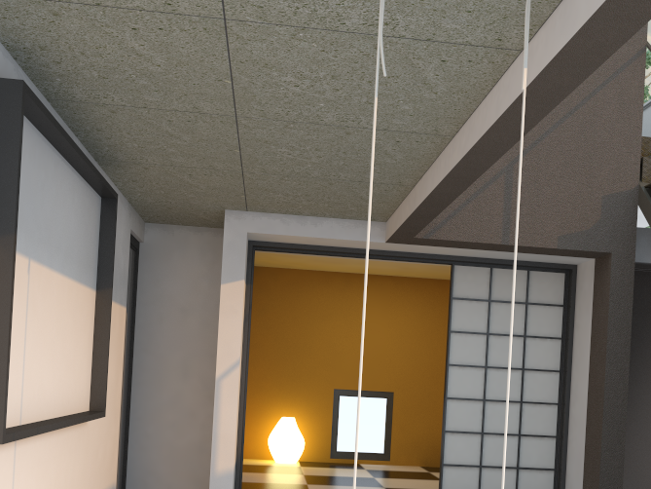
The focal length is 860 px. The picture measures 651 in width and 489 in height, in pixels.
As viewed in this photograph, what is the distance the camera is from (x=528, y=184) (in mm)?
6041

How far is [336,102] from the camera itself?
367 cm

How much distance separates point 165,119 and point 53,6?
1.18 m

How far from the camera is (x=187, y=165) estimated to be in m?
4.94

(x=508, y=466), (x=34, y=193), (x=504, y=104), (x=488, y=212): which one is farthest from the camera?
(x=508, y=466)

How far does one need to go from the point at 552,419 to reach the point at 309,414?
3.23 m

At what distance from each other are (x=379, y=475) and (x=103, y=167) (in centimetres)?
430

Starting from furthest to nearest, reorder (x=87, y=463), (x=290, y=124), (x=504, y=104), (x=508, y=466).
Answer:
(x=508, y=466)
(x=87, y=463)
(x=290, y=124)
(x=504, y=104)

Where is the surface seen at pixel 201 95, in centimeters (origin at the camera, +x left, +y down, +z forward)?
(51, -60, 372)

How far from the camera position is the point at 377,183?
506 centimetres

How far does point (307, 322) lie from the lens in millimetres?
9265

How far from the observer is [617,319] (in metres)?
5.95

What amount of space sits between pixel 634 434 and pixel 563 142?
224 cm

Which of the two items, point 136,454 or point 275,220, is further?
point 136,454

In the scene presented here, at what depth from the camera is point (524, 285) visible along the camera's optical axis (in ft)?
22.1

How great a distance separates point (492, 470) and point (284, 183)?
2.90 m

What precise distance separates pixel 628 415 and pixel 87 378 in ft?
12.9

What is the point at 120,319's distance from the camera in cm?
595

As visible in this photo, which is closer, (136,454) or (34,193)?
(34,193)

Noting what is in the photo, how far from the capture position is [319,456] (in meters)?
9.06

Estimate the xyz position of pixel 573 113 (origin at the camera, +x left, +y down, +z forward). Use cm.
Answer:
(-174, -91, 614)

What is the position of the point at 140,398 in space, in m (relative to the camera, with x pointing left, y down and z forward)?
(1.45, 1.21, 6.74)

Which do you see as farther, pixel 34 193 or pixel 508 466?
pixel 508 466
